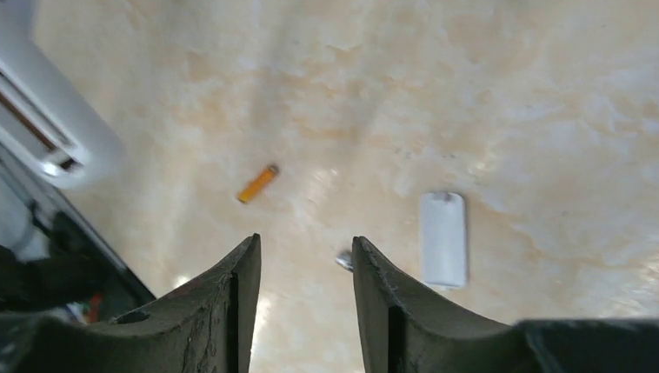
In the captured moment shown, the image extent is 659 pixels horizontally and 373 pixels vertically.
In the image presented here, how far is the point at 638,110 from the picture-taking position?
0.19 metres

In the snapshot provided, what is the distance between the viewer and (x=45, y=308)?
1.264 ft

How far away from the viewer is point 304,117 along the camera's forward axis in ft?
0.94

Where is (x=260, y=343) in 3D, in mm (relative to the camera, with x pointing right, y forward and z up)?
(-61, 326, -138)

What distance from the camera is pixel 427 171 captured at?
245mm

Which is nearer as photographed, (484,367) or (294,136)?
(484,367)

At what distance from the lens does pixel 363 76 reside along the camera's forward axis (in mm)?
261

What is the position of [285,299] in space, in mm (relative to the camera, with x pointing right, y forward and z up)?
(-37, 309, -94)

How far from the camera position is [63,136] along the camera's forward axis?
0.580 feet

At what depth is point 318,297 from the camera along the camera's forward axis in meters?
0.29

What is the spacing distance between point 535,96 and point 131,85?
37.4cm

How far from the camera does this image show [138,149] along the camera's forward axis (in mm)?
392

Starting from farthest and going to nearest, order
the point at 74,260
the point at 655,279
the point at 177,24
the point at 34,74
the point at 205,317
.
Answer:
the point at 74,260 → the point at 177,24 → the point at 655,279 → the point at 34,74 → the point at 205,317

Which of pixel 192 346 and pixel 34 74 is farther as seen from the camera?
pixel 34 74

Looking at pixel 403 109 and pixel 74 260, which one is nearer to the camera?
pixel 403 109

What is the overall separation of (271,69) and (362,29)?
8.1 centimetres

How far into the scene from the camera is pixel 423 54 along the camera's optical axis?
0.24 metres

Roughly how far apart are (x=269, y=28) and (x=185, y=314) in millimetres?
271

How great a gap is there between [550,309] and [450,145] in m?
0.11

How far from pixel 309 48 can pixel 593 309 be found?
0.799 feet

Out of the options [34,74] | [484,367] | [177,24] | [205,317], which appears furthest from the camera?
[177,24]

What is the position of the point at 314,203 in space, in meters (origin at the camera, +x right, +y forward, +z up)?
(-0.012, 0.289, -0.013)

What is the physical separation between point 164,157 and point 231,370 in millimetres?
322
